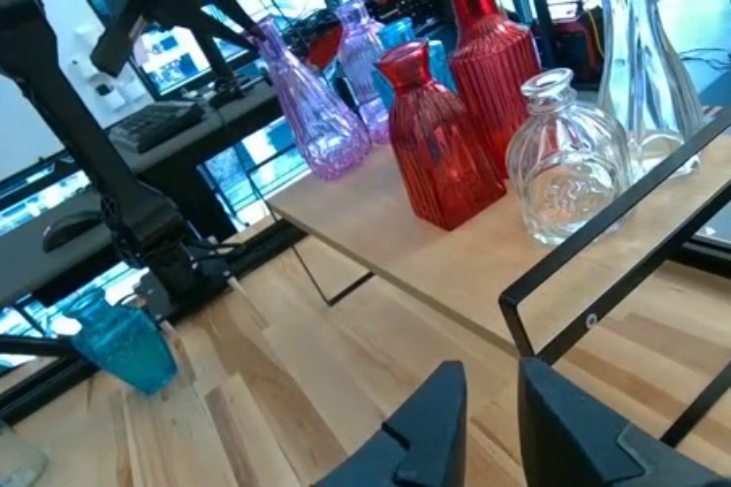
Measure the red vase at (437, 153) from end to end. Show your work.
Real size ~ 11.4 cm
Endpoints: (389, 50), (468, 218)
Size in the image = sqrt((468 - 389)**2 + (218 - 50)**2) = 186 px
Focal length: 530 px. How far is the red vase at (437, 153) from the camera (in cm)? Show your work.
Depth = focal length * real size / size in the image = 530 * 11.4 / 186 = 32.5 cm
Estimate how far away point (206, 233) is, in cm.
113.2
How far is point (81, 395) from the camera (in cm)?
67.1
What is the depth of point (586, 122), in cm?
26.7
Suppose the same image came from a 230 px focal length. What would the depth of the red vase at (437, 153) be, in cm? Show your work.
Depth = focal length * real size / size in the image = 230 * 11.4 / 186 = 14.1 cm
